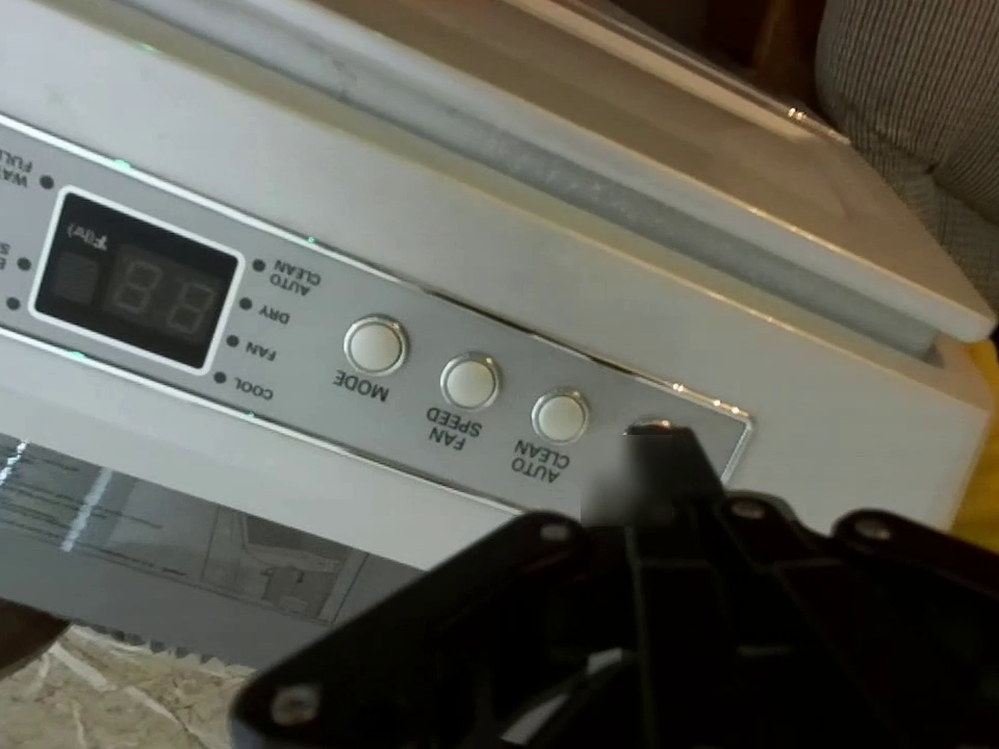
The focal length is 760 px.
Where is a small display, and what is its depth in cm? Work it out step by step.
Location: (136, 282)
Edges: (111, 338), (153, 224)
Apparent span = √((153 − 111)² + (338 − 224)²) = 121 px
True span ≈ 3.1 cm
Depth = focal length × true span ÷ apparent span = 760 × 3.1 ÷ 121 = 19.5 cm
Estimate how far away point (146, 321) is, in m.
0.185
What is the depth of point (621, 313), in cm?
19.2
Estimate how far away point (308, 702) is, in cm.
8.4
